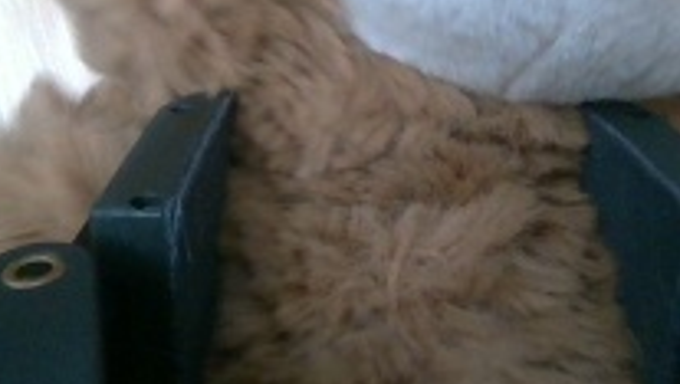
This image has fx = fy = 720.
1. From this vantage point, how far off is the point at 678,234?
The camera is 76 mm from the point at 678,234.
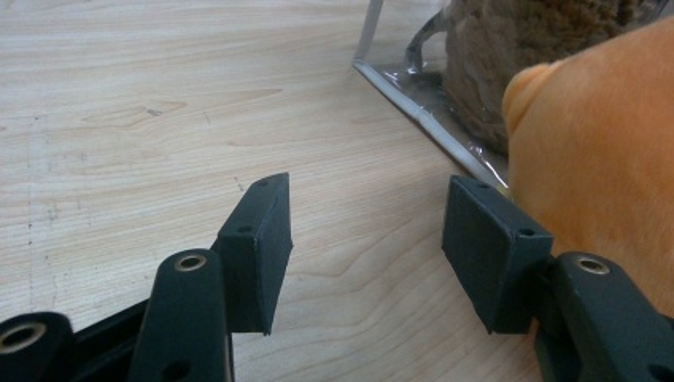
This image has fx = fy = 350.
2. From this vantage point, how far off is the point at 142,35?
The camera is 293 mm from the point at 142,35.
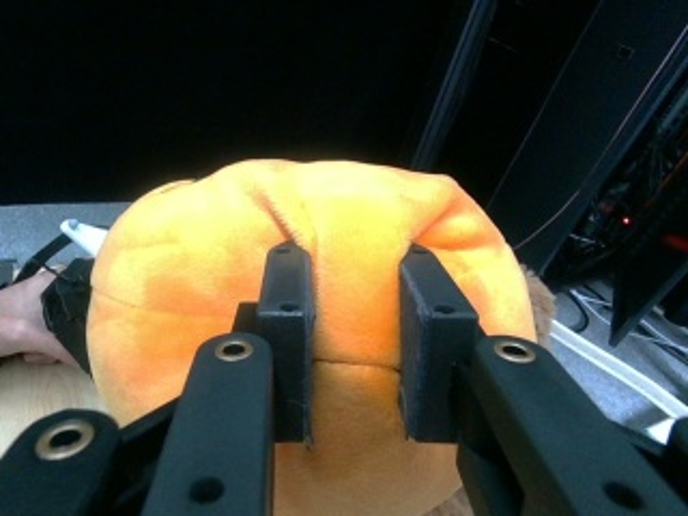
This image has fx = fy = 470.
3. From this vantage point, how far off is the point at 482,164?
The camera is 1488 mm from the point at 482,164.
